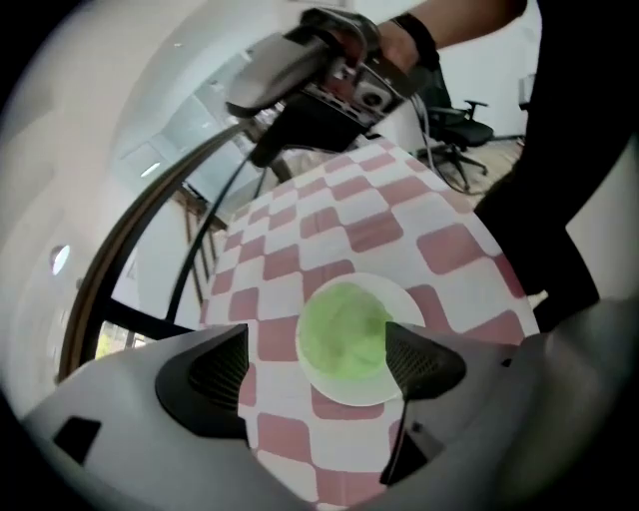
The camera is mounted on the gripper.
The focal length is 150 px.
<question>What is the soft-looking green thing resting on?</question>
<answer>a white plate</answer>
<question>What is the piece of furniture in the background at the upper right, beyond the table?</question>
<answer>It is a black office chair.</answer>
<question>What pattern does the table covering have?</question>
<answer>checkered</answer>
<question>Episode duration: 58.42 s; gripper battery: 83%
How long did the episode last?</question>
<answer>58.42 s</answer>
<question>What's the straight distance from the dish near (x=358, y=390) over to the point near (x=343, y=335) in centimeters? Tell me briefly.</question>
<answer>Just about 6.2 cm.</answer>
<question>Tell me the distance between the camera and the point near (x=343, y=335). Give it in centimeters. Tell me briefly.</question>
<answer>Depth: 15.5 cm.</answer>
